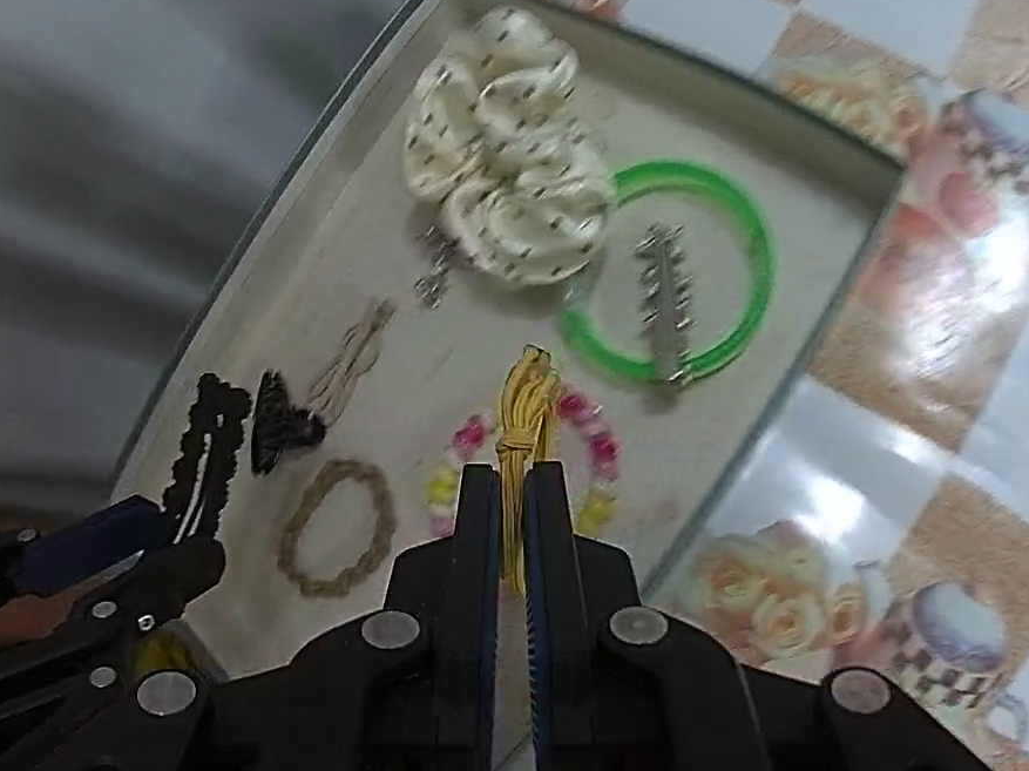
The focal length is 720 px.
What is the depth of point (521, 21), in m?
0.236
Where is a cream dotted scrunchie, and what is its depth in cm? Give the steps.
Position in the image: (520, 186)
Endpoints: (439, 218), (569, 109)
Span in the image = sqrt((569 - 439)^2 + (218 - 109)^2) = 170 px
Physical span ≈ 6.1 cm
Depth = focal length * physical span / span in the image = 720 * 6.1 / 170 = 25.8 cm
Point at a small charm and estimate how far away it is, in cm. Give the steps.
Position in the image: (663, 285)
Endpoints: (658, 224), (675, 388)
Span in the image = sqrt((675 - 658)^2 + (388 - 224)^2) = 165 px
Physical span ≈ 5.8 cm
Depth = focal length * physical span / span in the image = 720 * 5.8 / 165 = 25.3 cm
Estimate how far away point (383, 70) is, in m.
0.300
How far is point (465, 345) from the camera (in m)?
0.272
